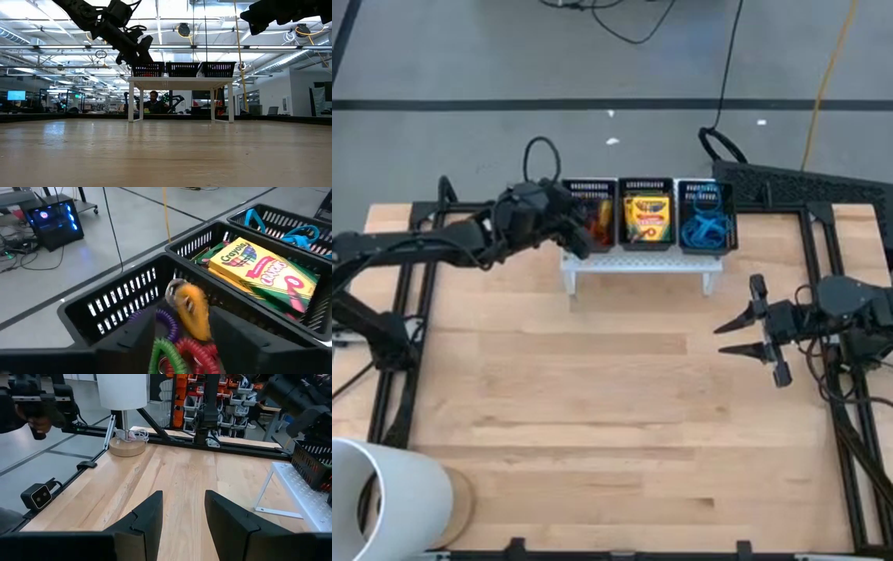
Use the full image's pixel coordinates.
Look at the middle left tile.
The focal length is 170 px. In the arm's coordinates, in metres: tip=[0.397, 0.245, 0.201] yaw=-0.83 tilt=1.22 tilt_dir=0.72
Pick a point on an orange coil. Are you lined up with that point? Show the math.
Orange coil: at (193, 310)
Going straight down, the gripper lands at: (176, 348)
Gap right in the image ≈ 0.017 m
Gap up in the image ≈ 0.032 m
Image right, in the arm's axes = (cos(yaw), sin(yaw)) = (cos(-0.83), sin(-0.83)) = (0.675, -0.738)
Image up, in the arm's axes = (-sin(yaw), cos(yaw)) = (0.738, 0.675)
Move = gap right · image right + gap up · image up = 0.017 · (0.675, -0.738) + 0.032 · (0.738, 0.675) = (0.035, 0.009) m
Goal = tip + move = (0.397, 0.245) + (0.035, 0.009) = (0.432, 0.254) m
Length of the move = √(0.035² + 0.009²) = 0.036 m
Lined up (within 0.02 m)? 0.036 ≥ 0.02, so no
